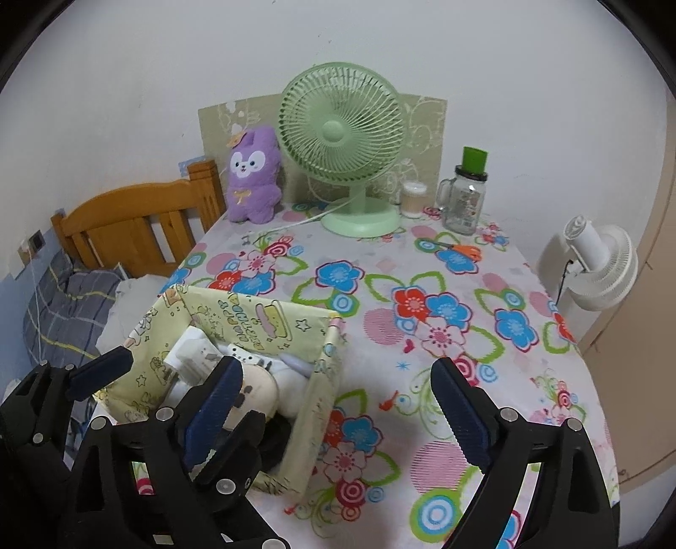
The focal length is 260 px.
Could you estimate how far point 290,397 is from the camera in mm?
231

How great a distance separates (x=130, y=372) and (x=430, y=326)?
356mm

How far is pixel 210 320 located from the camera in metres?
0.264

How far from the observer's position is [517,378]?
0.253 meters

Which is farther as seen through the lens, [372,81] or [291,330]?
[372,81]

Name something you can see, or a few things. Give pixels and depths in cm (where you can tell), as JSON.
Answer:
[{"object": "white plug adapter", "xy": [190, 359], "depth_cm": 23.8}, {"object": "green fan", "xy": [342, 143], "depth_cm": 34.6}, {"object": "yellow cartoon-print box", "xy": [325, 380], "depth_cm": 18.0}, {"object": "white fan", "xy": [599, 265]}, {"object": "cotton-swab jar", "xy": [413, 198], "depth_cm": 53.5}, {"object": "purple plush", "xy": [253, 178], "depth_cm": 50.0}]

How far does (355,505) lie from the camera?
17.2cm

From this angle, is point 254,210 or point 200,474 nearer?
point 200,474

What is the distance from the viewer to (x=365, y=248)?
1.536 feet

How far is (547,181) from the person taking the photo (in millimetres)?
507

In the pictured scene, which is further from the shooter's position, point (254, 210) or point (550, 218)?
point (550, 218)

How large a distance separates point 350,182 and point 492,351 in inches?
13.75

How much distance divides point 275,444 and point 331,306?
0.201m

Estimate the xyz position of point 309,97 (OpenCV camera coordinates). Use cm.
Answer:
(-4.0, -29.1, 31.5)

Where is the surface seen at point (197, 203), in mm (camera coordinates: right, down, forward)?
(-367, -227, 595)

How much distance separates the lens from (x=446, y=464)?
0.193 meters

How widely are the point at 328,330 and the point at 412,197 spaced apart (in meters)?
0.439

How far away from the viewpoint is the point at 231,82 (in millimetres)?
427
